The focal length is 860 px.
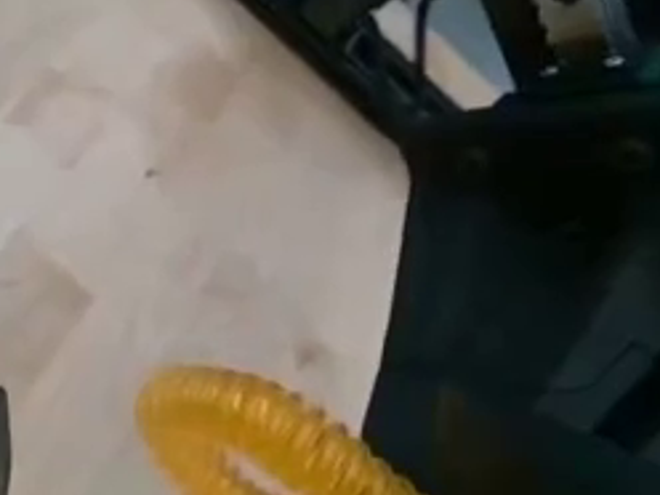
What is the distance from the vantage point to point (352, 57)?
2.030 ft

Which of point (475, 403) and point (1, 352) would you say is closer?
point (475, 403)

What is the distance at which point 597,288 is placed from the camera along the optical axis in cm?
12.5

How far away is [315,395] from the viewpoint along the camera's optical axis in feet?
1.523

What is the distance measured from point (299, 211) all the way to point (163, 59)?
0.122m

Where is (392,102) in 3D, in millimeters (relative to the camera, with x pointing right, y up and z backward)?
(40, 101, -630)

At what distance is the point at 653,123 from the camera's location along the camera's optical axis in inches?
4.96

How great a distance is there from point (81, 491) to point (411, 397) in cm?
25.5

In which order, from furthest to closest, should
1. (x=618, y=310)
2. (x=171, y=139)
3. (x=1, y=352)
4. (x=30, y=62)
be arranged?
(x=171, y=139) → (x=30, y=62) → (x=1, y=352) → (x=618, y=310)

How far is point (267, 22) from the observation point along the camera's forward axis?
599 millimetres

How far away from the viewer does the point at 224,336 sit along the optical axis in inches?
17.31

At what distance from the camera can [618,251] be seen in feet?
0.415

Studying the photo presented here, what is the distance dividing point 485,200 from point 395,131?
1.605 ft

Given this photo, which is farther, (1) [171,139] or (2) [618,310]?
(1) [171,139]

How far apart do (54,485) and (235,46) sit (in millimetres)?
328

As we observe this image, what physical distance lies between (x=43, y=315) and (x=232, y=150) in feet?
0.596

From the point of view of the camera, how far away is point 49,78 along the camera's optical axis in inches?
17.33

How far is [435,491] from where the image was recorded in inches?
4.44

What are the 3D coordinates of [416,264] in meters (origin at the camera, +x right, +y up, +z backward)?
(0.013, -0.003, -0.145)

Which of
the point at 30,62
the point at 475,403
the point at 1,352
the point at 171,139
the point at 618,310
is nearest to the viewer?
the point at 475,403

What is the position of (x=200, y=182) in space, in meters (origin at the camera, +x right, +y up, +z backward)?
(-0.073, 0.037, -0.482)

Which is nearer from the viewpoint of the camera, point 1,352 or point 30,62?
point 1,352

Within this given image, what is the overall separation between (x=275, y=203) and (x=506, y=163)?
380 mm
